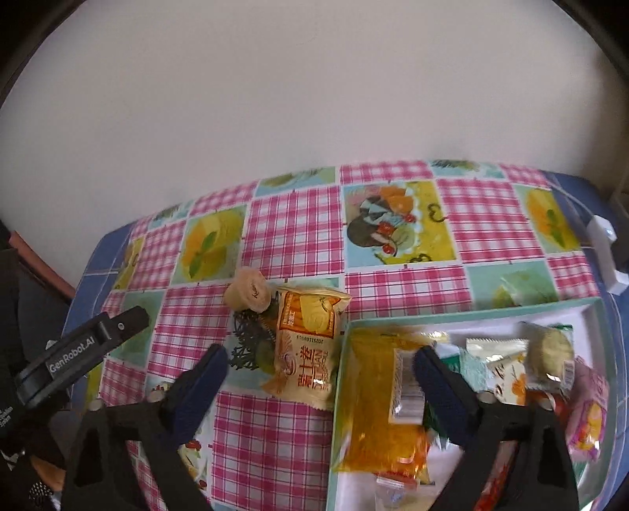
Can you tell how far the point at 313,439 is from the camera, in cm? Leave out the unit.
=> 16.5
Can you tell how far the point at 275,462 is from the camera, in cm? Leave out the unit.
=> 15.8
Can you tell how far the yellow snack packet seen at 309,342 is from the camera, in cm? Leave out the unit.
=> 17.9
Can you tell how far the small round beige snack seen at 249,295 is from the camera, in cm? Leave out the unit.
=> 21.6
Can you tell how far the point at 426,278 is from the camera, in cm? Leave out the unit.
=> 21.4
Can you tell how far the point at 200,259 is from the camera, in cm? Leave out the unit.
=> 29.6
